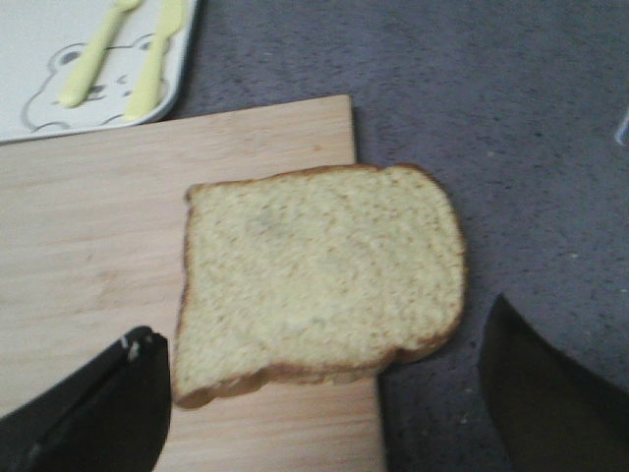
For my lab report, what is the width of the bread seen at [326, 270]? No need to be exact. 14 centimeters.
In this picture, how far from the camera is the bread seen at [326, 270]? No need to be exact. 24 centimeters.
